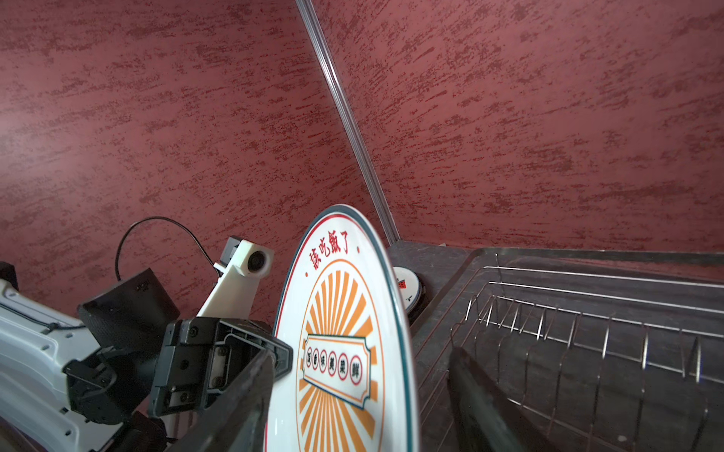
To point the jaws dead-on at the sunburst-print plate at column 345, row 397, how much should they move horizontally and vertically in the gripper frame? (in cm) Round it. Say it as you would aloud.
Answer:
left zero centimetres, down four centimetres
